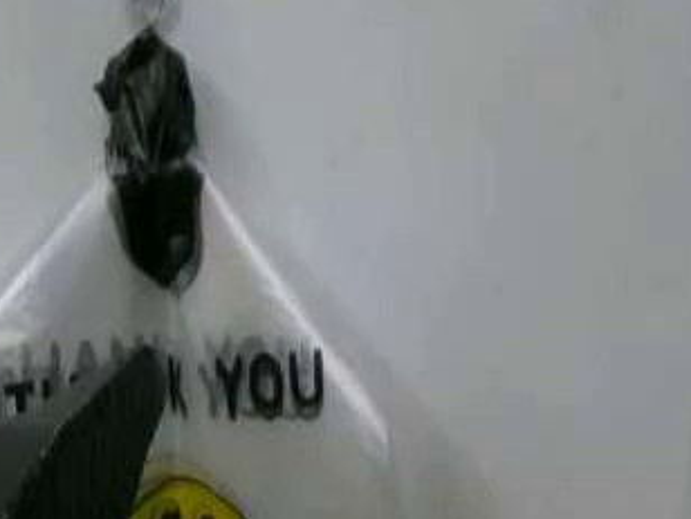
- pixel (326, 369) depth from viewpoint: 48.7 cm.
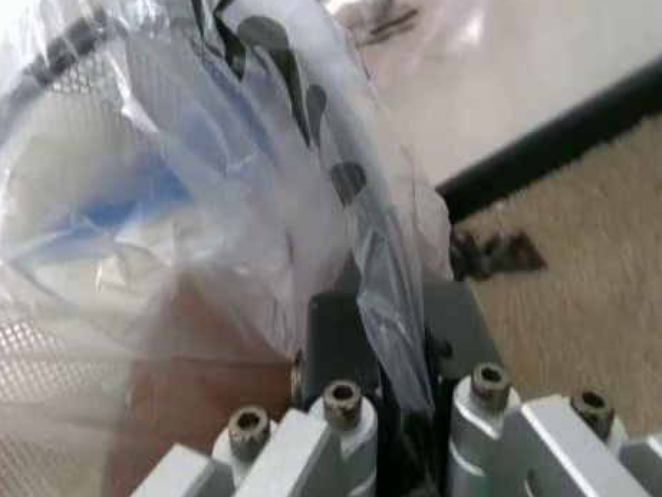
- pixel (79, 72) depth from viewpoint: 15.3 cm.
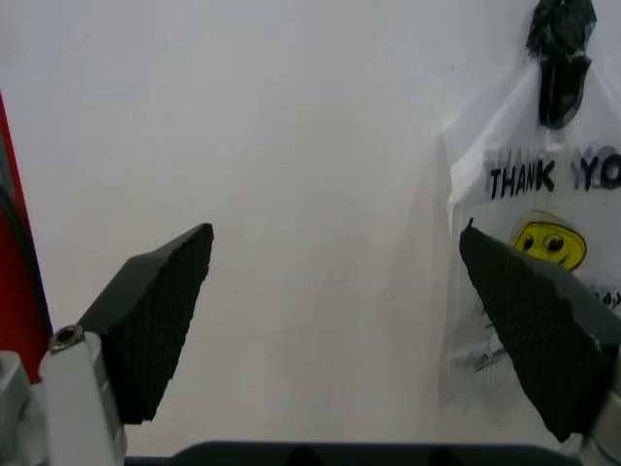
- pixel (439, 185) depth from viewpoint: 47.3 cm.
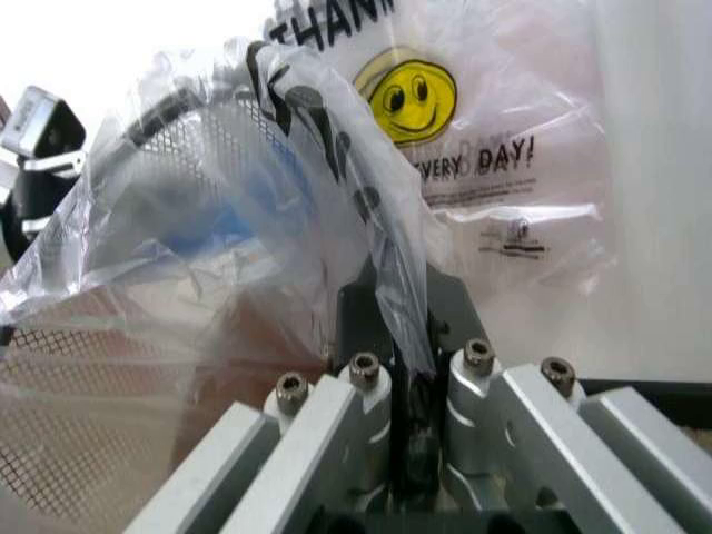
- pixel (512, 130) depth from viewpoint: 30.8 cm.
